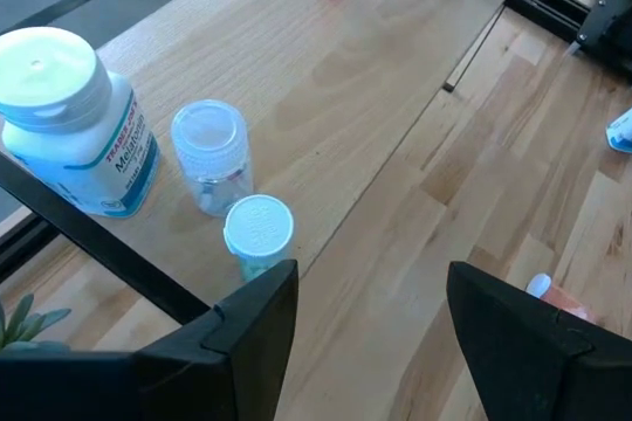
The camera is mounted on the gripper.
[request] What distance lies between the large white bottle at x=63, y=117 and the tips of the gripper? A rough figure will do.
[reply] The Euclidean distance from the gripper fingertips to the large white bottle at x=63, y=117 is 5 in.
